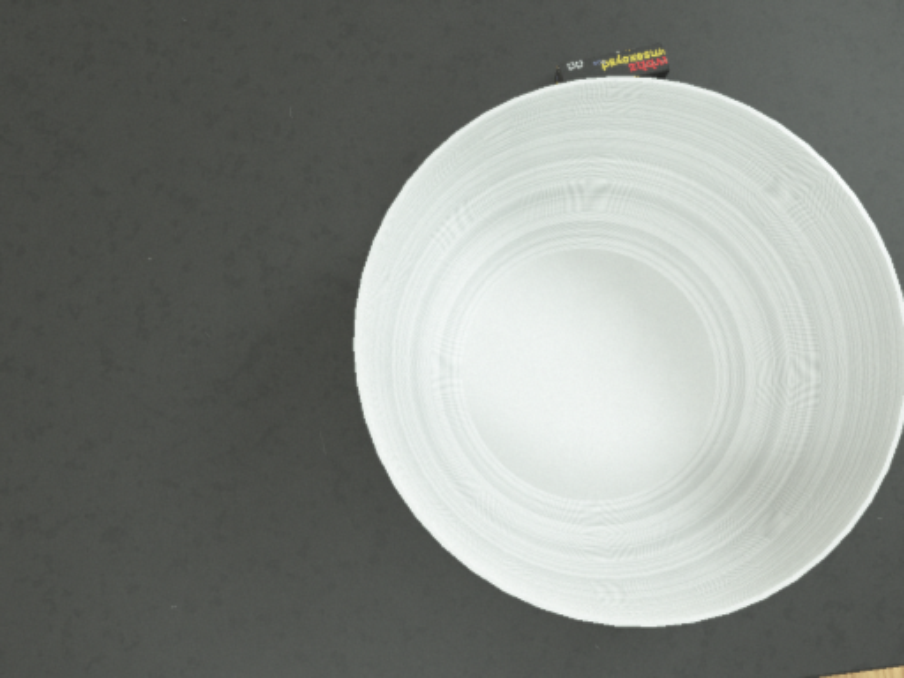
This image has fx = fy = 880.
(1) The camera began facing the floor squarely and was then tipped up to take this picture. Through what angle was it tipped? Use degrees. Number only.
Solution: 10
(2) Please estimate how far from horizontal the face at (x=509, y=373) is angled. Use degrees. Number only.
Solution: 0
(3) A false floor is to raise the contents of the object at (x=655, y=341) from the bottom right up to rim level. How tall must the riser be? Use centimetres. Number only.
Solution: 11.5
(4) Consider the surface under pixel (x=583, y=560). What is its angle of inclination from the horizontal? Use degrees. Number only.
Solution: 58
